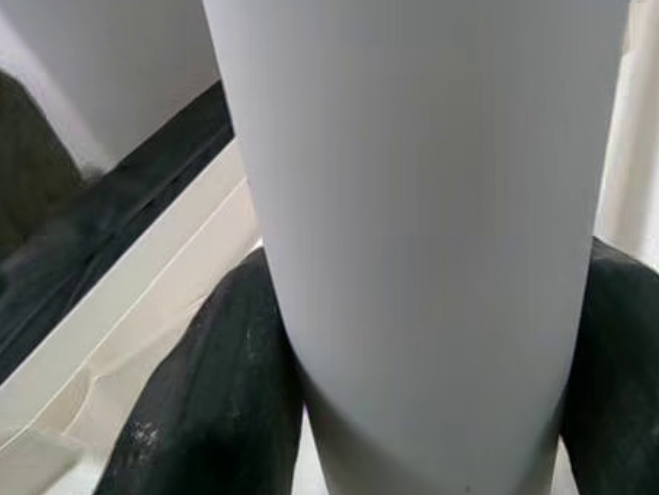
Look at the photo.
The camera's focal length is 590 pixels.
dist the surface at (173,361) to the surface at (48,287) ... 450 millimetres
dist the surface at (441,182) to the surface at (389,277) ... 11 millimetres
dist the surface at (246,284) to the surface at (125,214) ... 490 millimetres
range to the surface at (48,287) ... 470 millimetres
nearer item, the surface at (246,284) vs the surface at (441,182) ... the surface at (441,182)
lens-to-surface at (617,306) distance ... 65 millimetres
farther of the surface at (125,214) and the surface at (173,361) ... the surface at (125,214)
